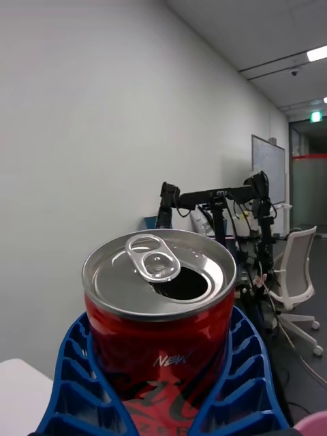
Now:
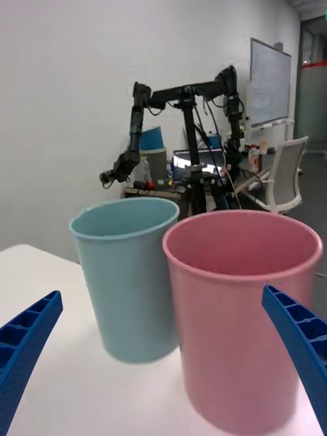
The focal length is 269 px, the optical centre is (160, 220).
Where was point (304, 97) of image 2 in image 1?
[297, 183]
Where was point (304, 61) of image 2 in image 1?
[293, 154]
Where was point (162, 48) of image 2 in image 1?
[173, 140]
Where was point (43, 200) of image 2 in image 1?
[44, 287]
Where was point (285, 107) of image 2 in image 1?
[282, 193]
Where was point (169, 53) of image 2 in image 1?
[179, 144]
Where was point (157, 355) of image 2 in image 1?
out of view
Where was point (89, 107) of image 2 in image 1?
[102, 192]
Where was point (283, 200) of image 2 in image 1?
[296, 291]
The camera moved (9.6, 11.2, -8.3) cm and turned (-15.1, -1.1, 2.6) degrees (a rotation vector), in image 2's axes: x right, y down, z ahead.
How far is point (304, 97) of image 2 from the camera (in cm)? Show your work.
Match in image 1: (297, 183)
Lens distortion: small
Without the rotation = (297, 183) rotated by (15.1, 1.1, -2.6) degrees = (311, 98)
Disparity in x = 311 − 304 = 7 px, too small to triangulate
Depth ≈ 598.6 cm
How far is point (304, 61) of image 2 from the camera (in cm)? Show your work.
Match in image 1: (293, 154)
Lens distortion: small
Without the rotation = (293, 154) rotated by (15.1, 1.1, -2.6) degrees = (310, 63)
Disparity in x = 310 − 304 = 6 px, too small to triangulate
Depth ≈ 575.0 cm
